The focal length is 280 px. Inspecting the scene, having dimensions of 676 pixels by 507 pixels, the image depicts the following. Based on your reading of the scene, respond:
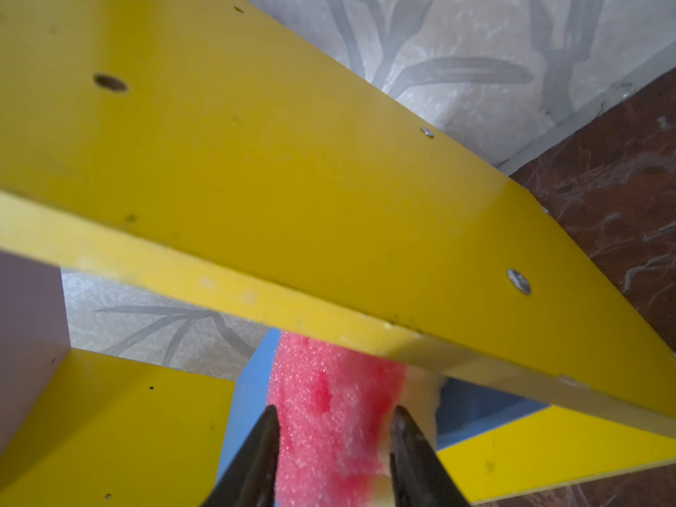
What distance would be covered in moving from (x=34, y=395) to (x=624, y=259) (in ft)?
2.063

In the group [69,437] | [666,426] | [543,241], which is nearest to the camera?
[666,426]

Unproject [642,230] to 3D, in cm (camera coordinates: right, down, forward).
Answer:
(20.0, -1.4, 19.2)

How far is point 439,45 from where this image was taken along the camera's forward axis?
25.5cm

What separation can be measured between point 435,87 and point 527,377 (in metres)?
0.282

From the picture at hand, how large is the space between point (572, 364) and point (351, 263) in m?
0.078

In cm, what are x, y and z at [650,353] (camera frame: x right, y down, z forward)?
(14.8, 4.4, 13.8)

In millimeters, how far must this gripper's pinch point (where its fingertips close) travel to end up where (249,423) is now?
318

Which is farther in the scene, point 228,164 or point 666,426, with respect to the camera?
point 666,426

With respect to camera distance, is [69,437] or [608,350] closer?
[608,350]

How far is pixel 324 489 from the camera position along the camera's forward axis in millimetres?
92

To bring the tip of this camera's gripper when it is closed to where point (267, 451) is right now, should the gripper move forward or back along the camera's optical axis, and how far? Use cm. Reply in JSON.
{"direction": "back", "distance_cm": 1.7}

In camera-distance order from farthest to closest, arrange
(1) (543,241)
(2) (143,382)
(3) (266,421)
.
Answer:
(2) (143,382) → (1) (543,241) → (3) (266,421)

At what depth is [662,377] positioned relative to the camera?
0.126 metres

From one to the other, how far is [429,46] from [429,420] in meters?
0.279

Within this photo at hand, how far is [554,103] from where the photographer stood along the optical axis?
0.278m

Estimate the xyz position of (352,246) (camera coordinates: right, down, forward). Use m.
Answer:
(0.003, -0.001, 0.067)

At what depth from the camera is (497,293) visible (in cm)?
9.1

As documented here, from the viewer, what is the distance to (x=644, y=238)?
0.624 feet

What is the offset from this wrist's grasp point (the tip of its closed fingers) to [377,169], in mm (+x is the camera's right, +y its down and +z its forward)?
(18, -80, 13)

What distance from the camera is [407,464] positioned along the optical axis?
2.90 inches

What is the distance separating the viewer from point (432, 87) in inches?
11.22

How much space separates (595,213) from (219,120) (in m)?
0.268

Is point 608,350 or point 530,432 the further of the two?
point 530,432

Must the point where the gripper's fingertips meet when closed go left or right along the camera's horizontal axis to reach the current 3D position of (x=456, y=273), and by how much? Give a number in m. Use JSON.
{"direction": "right", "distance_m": 0.038}

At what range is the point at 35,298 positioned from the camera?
0.299 meters

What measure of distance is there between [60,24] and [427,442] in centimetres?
12.7
